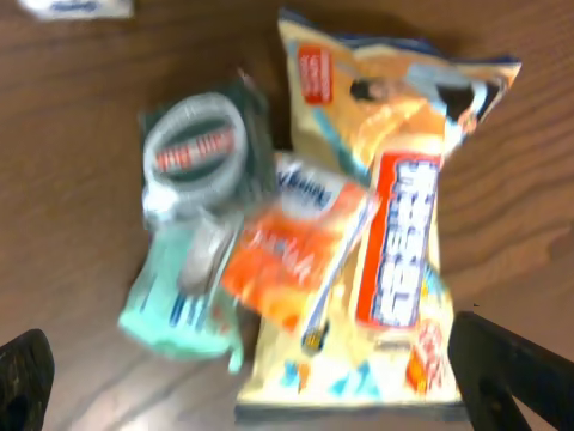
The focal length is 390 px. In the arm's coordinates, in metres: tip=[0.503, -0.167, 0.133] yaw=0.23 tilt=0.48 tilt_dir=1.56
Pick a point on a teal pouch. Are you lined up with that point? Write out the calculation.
Teal pouch: at (175, 305)
Where the gripper would land: (215, 289)
Offset right in the image ~ -0.020 m
Offset up in the image ~ -0.008 m
Image right, in the arm's axes = (cos(yaw), sin(yaw)) = (cos(0.23), sin(0.23)) = (0.974, 0.228)
Image up, in the arm's axes = (-sin(yaw), cos(yaw)) = (-0.228, 0.974)
Move = offset right * image right + offset up * image up = -0.020 * (0.974, 0.228) + (-0.008) * (-0.228, 0.974) = (-0.018, -0.012) m
Target = tip + move = (0.503, -0.167) + (-0.018, -0.012) = (0.485, -0.179) m
Distance to move = sqrt((-0.018)**2 + (-0.012)**2) = 0.022 m
Lined up (within 0.02 m)? 0.022 >= 0.02, so no
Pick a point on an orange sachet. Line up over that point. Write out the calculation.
Orange sachet: at (292, 246)
Where the gripper would land: (215, 289)
Offset right in the image ~ 0.031 m
Offset up in the image ~ 0.024 m
Image right, in the arm's axes = (cos(yaw), sin(yaw)) = (cos(0.23), sin(0.23)) = (0.974, 0.228)
Image up, in the arm's axes = (-sin(yaw), cos(yaw)) = (-0.228, 0.974)
Move = offset right * image right + offset up * image up = 0.031 * (0.974, 0.228) + 0.024 * (-0.228, 0.974) = (0.025, 0.030) m
Target = tip + move = (0.503, -0.167) + (0.025, 0.030) = (0.528, -0.137) m
Distance to move = sqrt(0.025**2 + 0.030**2) = 0.039 m
Already lined up (within 0.02 m)? 0.039 >= 0.02, so no
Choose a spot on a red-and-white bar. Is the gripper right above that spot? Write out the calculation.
Red-and-white bar: at (402, 240)
Where the gripper would land: (215, 289)
Offset right in the image ~ 0.081 m
Offset up in the image ~ 0.027 m
Image right, in the arm's axes = (cos(yaw), sin(yaw)) = (cos(0.23), sin(0.23)) = (0.974, 0.228)
Image up, in the arm's axes = (-sin(yaw), cos(yaw)) = (-0.228, 0.974)
Move = offset right * image right + offset up * image up = 0.081 * (0.974, 0.228) + 0.027 * (-0.228, 0.974) = (0.073, 0.045) m
Target = tip + move = (0.503, -0.167) + (0.073, 0.045) = (0.576, -0.122) m
Distance to move = sqrt(0.073**2 + 0.045**2) = 0.086 m
Lined up (within 0.02 m)? 0.086 >= 0.02, so no
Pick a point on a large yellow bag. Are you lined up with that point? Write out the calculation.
Large yellow bag: at (388, 108)
Where the gripper would land: (215, 289)
Offset right in the image ~ 0.071 m
Offset up in the image ~ 0.084 m
Image right, in the arm's axes = (cos(yaw), sin(yaw)) = (cos(0.23), sin(0.23)) = (0.974, 0.228)
Image up, in the arm's axes = (-sin(yaw), cos(yaw)) = (-0.228, 0.974)
Move = offset right * image right + offset up * image up = 0.071 * (0.974, 0.228) + 0.084 * (-0.228, 0.974) = (0.050, 0.098) m
Target = tip + move = (0.503, -0.167) + (0.050, 0.098) = (0.553, -0.069) m
Distance to move = sqrt(0.050**2 + 0.098**2) = 0.110 m
Lined up (within 0.02 m)? 0.110 >= 0.02, so no
